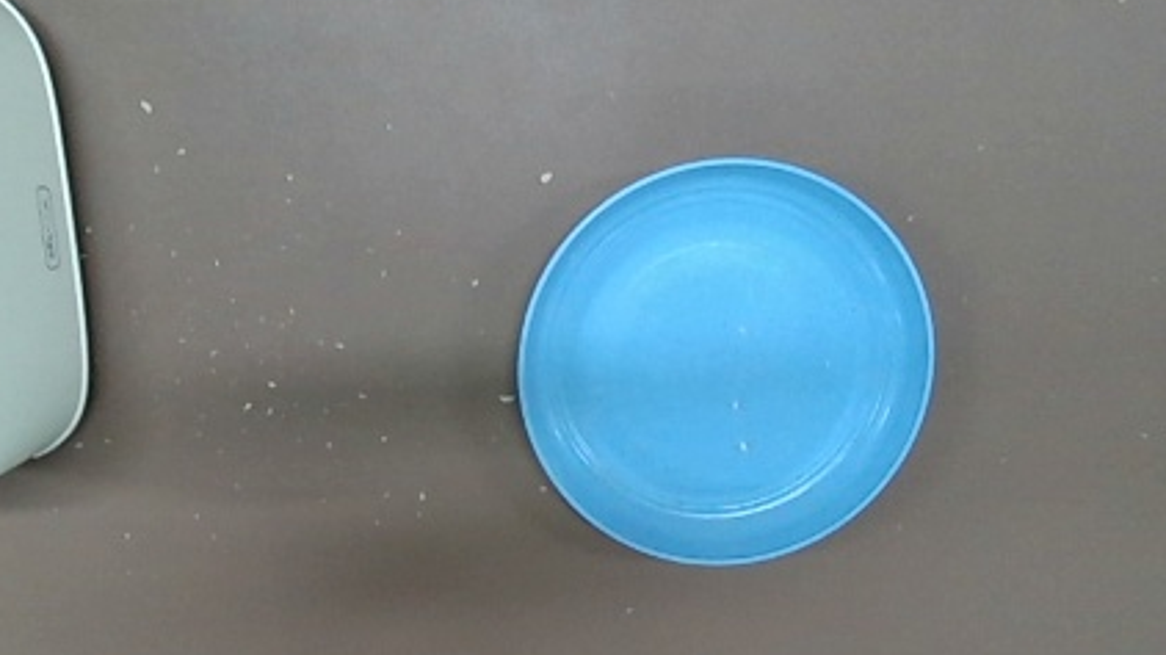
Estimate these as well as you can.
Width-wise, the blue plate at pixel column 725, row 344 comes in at 8in.
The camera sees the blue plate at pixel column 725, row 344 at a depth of 21in.
